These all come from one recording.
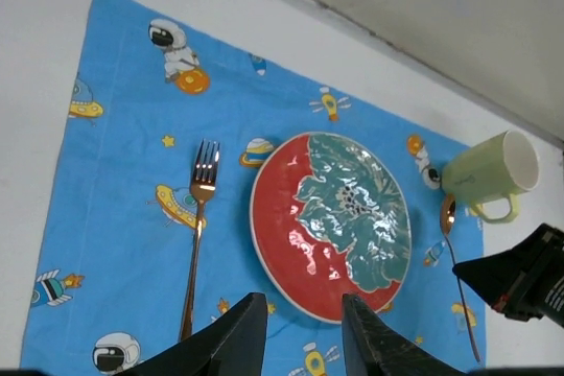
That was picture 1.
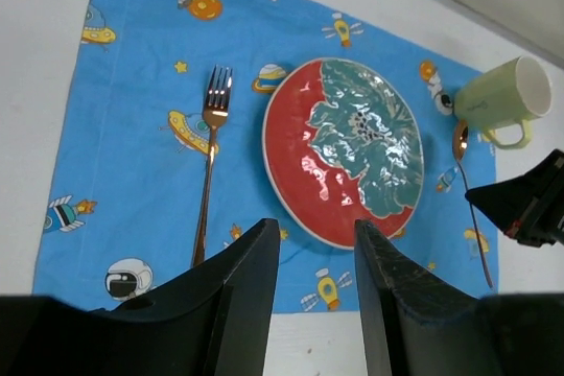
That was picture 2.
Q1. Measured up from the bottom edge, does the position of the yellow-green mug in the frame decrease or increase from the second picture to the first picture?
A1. Decrease

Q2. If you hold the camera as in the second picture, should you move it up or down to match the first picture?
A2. Up

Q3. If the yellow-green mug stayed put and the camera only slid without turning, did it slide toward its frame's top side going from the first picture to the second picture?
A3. No

